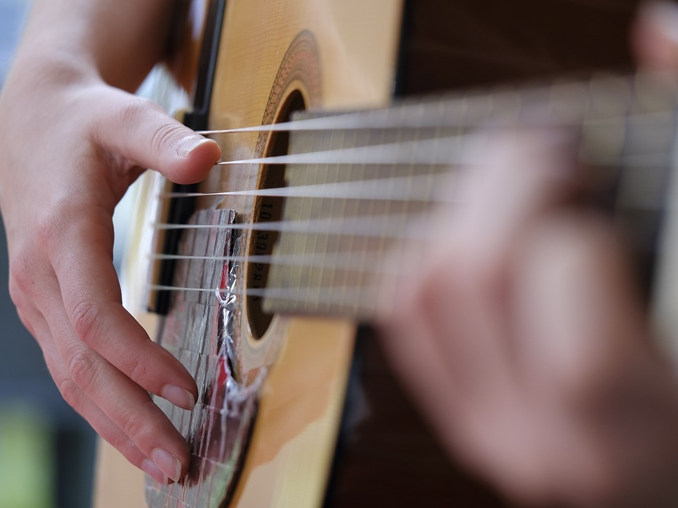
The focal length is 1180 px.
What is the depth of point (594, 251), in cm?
30.0
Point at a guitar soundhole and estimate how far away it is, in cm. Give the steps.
Position in the image: (268, 216)
Edge pixels: (252, 334), (291, 92)
Size in pixels = √((291 - 252)² + (334 - 92)²) = 245 px
Physical size ≈ 9.8 cm
Distance from the camera = focal length · physical size / size in pixels = 1180 · 9.8 / 245 = 47.2 cm
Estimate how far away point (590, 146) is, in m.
0.323
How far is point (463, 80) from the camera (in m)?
0.439
